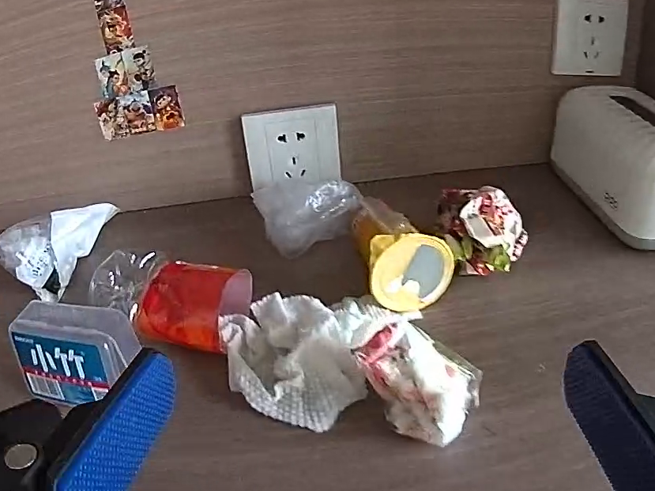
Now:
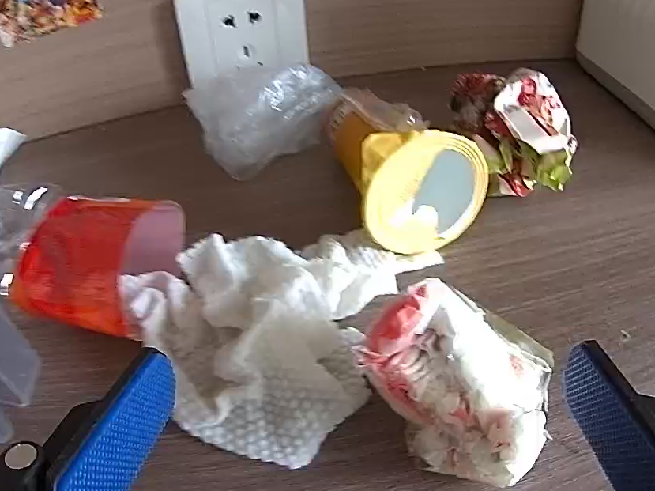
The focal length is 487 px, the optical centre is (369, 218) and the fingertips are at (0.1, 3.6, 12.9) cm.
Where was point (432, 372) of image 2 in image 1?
[398, 369]
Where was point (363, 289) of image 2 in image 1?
[367, 330]
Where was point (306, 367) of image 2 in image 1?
[330, 371]
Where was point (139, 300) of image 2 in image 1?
[225, 330]
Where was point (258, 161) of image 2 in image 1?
[303, 246]
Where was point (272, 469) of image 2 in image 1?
[304, 431]
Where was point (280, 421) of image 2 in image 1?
[312, 402]
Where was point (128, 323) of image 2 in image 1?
[219, 343]
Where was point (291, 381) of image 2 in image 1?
[320, 378]
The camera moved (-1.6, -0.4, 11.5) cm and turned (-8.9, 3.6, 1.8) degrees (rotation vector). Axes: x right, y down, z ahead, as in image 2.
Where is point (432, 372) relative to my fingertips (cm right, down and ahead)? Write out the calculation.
Match in image 1: (398, 369)
Lens distortion: small
Without the rotation = (398, 369) rotated by (8.9, -3.6, -1.8) degrees = (370, 289)
Parallax in y = 289 − 372 = -83 px
Pixels from centre = 289 − 218 = 71 px
Depth = (focal length × move down − pixels from centre × move ahead) / parallax = (487 × (-0.4) − 71 × 11.5) / (-83) = (-194.8 − 816.5) / (-83) = -1011.3 / (-83) = 12.2 cm
Right of the camera = (x − centre x) × depth / focal length = (432 − 369) × 12.2 / 487 = 1.6 cm
Down from the camera = (y − centre y) × depth / focal length = (372 − 218) × 12.2 / 487 = 3.9 cm
From the fingertips = (right, down, depth) − fingertips = (1.6, 3.9, 12.2) − (0.1, 3.6, 12.9) = (1.5, 0.3, -0.7) cm
Is that point where the fingertips would close? yes
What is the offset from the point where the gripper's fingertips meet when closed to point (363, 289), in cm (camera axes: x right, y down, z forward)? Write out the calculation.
Match in image 1: (367, 330)
Lens distortion: too large to triangulate
Depth ≈ 18.2 cm
Right of the camera = (x − centre x) × depth / focal length = (363 − 369) × 18.2 / 487 = -0.2 cm
Down from the camera = (y − centre y) × depth / focal length = (289 − 218) × 18.2 / 487 = 2.7 cm
From the fingertips = (right, down, depth) − fingertips = (-0.2, 2.7, 18.2) − (0.1, 3.6, 12.9) = (-0.3, -0.9, 5.3) cm
Is that point where the fingertips would close? no
